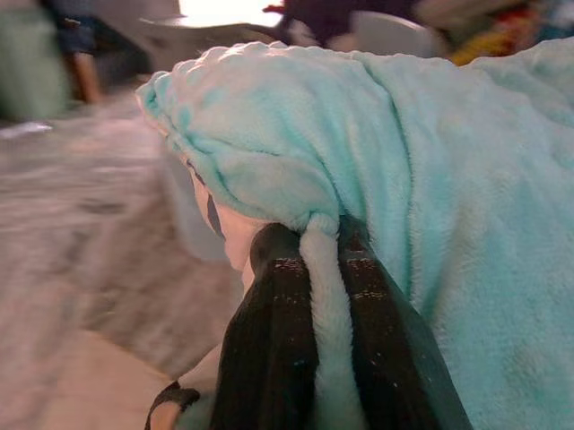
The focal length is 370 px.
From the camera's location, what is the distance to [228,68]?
130 mm

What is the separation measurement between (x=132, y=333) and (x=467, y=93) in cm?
93.4

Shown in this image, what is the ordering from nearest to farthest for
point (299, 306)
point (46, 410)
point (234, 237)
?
point (299, 306) < point (234, 237) < point (46, 410)

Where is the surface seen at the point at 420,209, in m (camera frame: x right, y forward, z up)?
(0.036, 0.099, 0.002)

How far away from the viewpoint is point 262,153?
4.11 inches

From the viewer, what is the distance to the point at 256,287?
0.223ft

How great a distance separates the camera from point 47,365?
0.83m

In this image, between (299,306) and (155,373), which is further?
(155,373)

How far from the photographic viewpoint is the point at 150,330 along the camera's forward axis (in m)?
0.89

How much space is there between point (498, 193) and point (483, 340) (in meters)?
0.04

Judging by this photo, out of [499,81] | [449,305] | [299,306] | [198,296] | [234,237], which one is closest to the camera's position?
[299,306]

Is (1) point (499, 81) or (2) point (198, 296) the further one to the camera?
(2) point (198, 296)

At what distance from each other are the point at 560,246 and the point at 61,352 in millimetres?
1014

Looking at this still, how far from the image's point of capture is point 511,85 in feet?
0.54

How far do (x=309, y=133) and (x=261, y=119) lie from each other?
0.050ft

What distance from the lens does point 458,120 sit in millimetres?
122

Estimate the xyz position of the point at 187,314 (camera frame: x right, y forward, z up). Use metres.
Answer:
(-0.261, 0.926, -0.254)

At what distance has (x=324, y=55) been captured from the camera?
5.40 inches

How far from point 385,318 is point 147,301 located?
100.3 centimetres

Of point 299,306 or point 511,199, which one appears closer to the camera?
point 299,306

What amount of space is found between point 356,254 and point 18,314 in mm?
1121

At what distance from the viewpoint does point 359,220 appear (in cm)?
9.3

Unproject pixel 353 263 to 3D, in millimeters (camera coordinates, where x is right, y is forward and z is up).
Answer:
(12, 71, -9)
